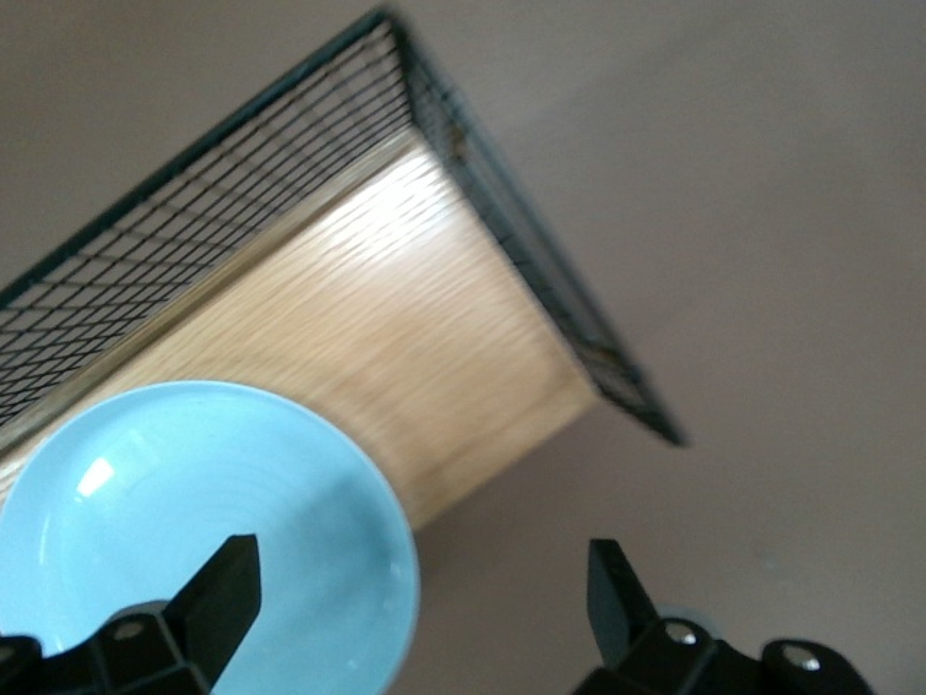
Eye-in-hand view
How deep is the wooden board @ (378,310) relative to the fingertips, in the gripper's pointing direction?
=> ~9.0 cm
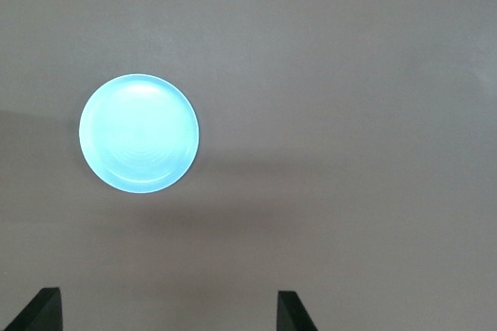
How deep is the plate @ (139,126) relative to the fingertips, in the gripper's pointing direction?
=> ~43.6 cm
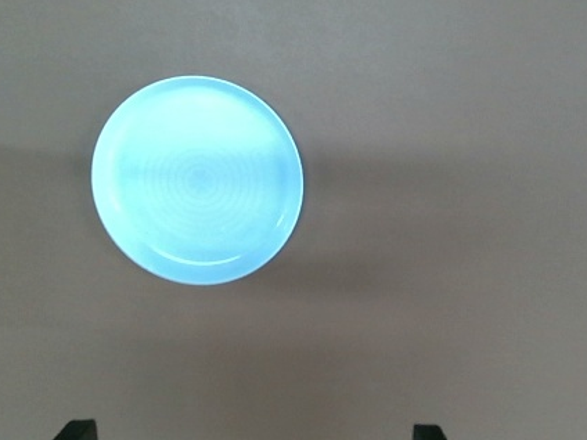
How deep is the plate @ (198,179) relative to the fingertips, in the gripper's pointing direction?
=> ~33.6 cm
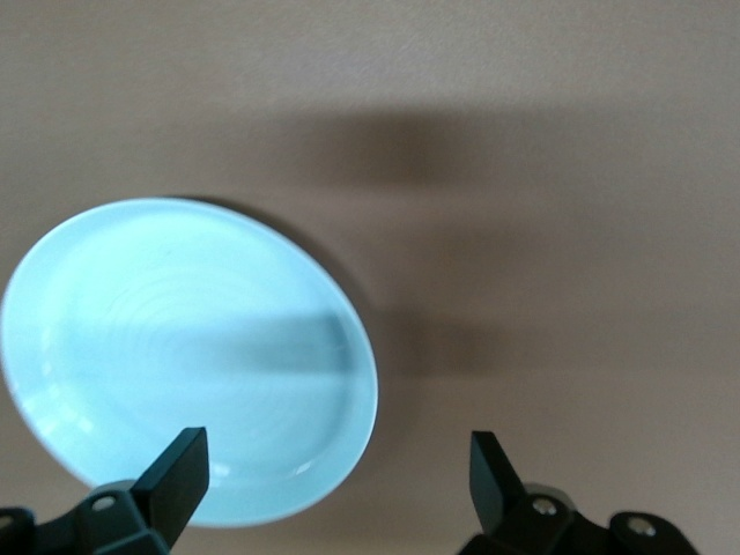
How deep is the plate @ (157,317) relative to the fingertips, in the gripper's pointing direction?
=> ~6.8 cm
